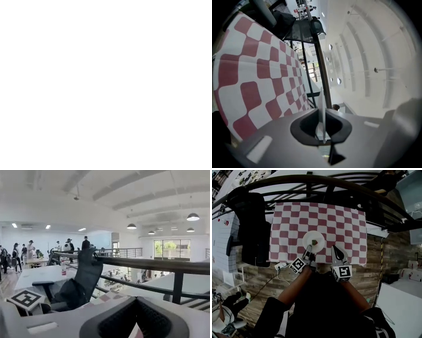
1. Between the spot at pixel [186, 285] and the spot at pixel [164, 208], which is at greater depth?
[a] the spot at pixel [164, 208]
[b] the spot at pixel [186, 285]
a
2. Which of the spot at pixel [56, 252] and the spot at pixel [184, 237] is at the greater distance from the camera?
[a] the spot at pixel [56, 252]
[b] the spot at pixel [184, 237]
b
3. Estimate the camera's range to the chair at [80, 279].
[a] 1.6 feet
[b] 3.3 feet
b
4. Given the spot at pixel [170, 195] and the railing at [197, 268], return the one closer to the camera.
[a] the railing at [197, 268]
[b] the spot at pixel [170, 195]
a
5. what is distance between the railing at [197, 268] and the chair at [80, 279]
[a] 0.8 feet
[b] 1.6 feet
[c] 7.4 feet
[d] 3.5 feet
d
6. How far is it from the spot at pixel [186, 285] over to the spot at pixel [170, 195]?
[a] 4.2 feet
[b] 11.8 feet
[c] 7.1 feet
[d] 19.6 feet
b
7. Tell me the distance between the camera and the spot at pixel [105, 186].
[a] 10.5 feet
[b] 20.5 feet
a
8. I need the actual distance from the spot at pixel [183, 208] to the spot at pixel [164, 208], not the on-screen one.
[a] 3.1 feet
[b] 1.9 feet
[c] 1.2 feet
a
